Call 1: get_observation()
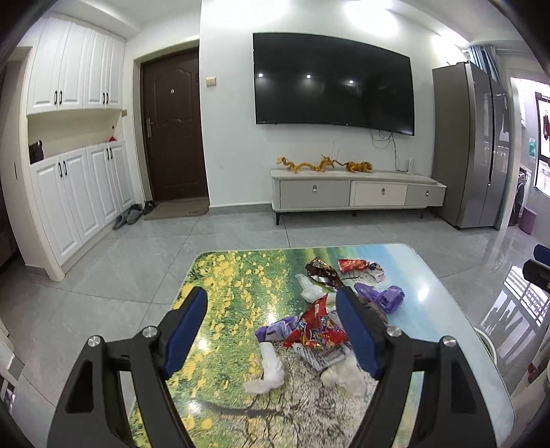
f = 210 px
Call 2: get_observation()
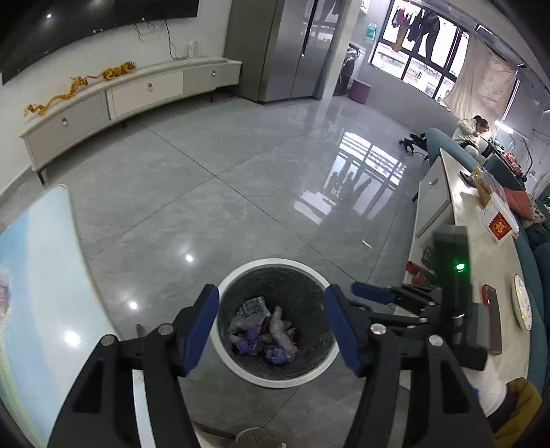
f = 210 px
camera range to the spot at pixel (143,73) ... 89.1 cm
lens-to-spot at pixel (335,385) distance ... 51.4 cm
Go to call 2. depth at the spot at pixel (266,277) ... 45.3 cm
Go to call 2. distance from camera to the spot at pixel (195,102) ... 151.0 cm
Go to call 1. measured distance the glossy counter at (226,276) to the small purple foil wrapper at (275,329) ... 19.7 cm
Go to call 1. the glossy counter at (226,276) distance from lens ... 44.7 cm
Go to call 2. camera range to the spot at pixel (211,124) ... 127.8 cm
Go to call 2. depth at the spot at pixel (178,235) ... 72.9 cm
